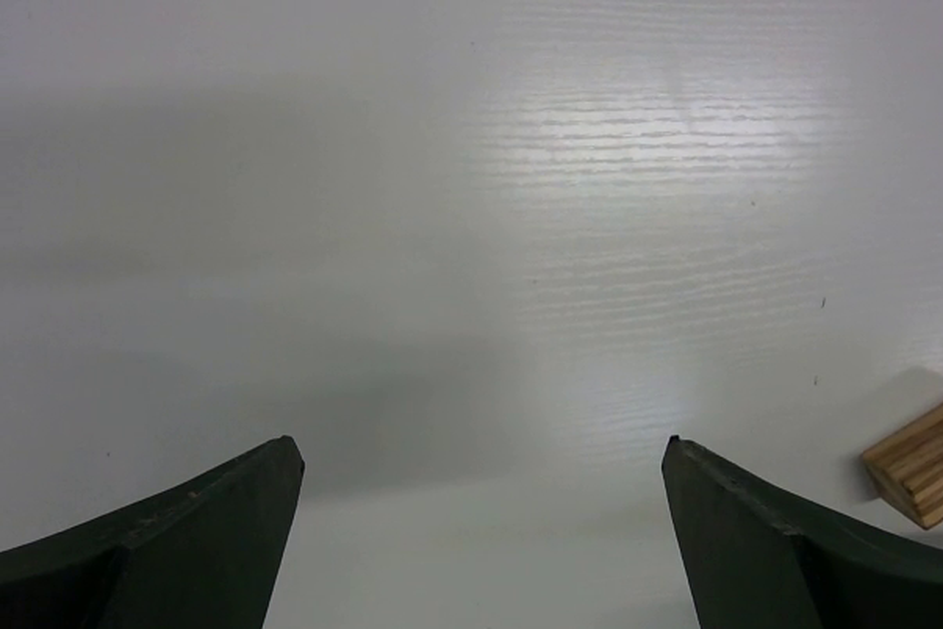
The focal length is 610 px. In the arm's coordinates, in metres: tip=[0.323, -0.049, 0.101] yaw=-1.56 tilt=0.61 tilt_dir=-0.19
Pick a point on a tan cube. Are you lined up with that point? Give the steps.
Tan cube: pixel (935, 465)
Going straight down, the gripper lands at: (455, 357)
Error right in the picture ≈ 0.199 m
Error up in the picture ≈ -0.049 m
Picture right, in the arm's axes = (cos(yaw), sin(yaw)) = (cos(-1.56), sin(-1.56)) = (0.011, -1.000)
Picture up, in the arm's axes = (-sin(yaw), cos(yaw)) = (1.000, 0.011)
Move = error right × picture right + error up × picture up = 0.199 × (0.011, -1.000) + (-0.049) × (1.000, 0.011) = (-0.047, -0.200) m
New position = tip + move = (0.323, -0.049) + (-0.047, -0.200) = (0.276, -0.249) m
Distance to move = √((-0.047)² + (-0.200)²) = 0.205 m
Lined up (within 0.02 m)? 0.205 ≥ 0.02, so no
